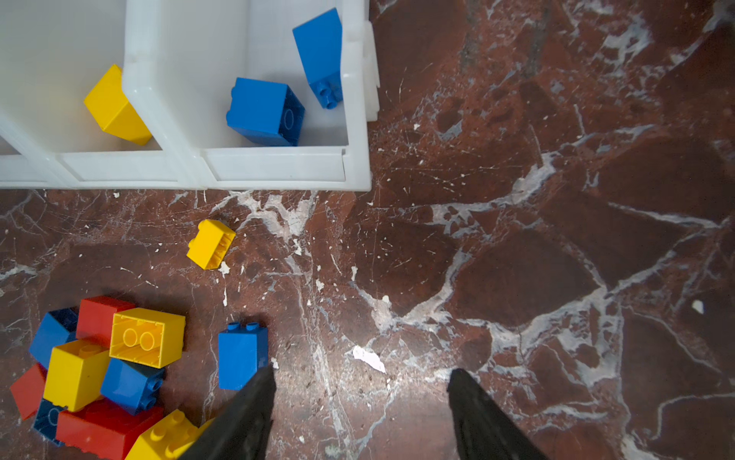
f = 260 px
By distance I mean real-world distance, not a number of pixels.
range point (381, 189) to point (515, 55)	12.5cm
range point (505, 113) to point (343, 174)	12.0cm
range point (133, 29) to point (186, 178)	7.8cm
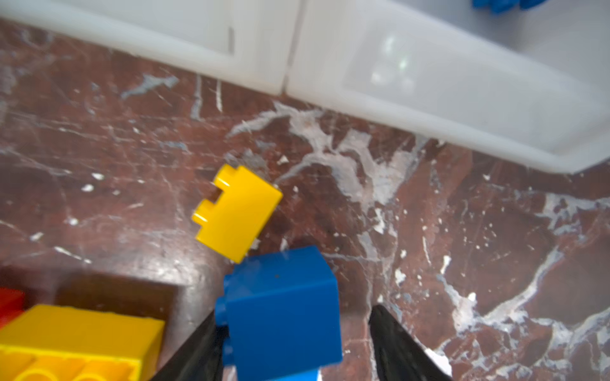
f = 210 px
range point (215, 83) to point (465, 133)	9.7cm
range point (105, 66) to point (411, 41)	10.7cm
range point (226, 110) to point (132, 112)	3.6cm
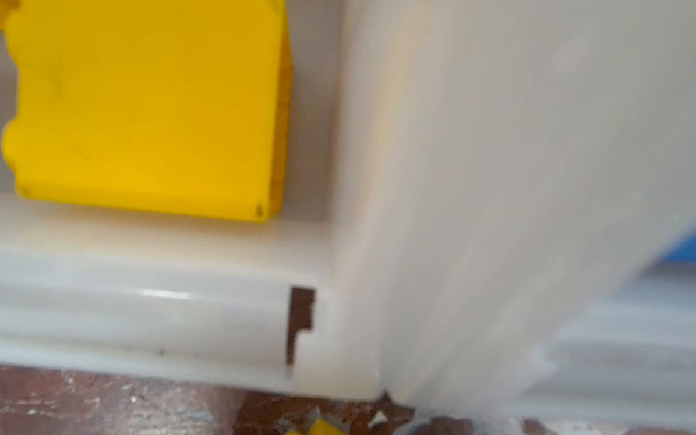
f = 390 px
range point (108, 161) to point (240, 433)	7.0cm
range point (325, 71) to point (130, 396)	8.7cm
range point (78, 406) to point (303, 95)	9.0cm
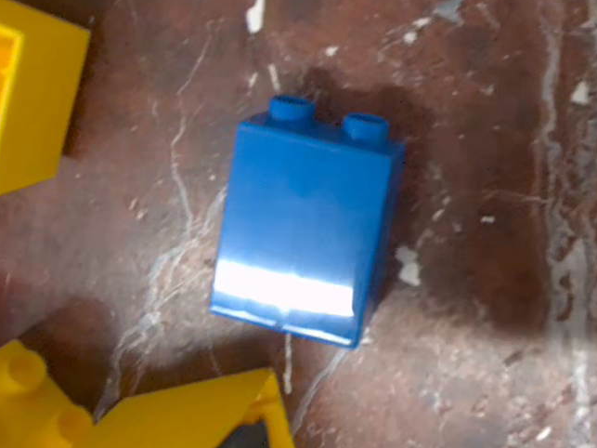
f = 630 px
range point (32, 87) to point (161, 401)	7.1cm
range point (408, 164) to point (35, 339)	10.0cm
range point (51, 24) to point (226, 386)	8.2cm
